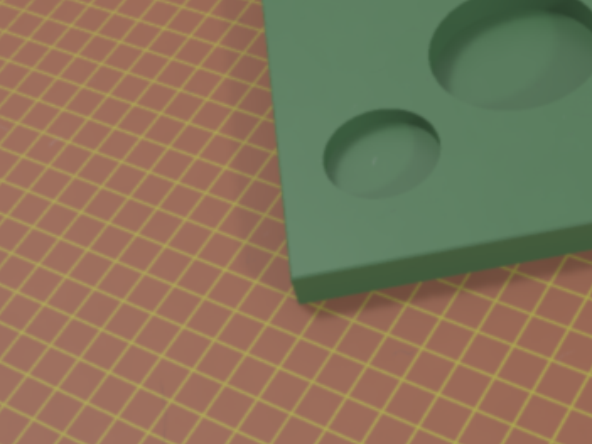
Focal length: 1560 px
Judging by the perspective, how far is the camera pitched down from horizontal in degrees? approx. 50°
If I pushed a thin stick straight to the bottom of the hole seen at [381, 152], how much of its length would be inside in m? approx. 0.005 metres
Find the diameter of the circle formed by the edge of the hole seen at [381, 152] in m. approx. 0.029 metres
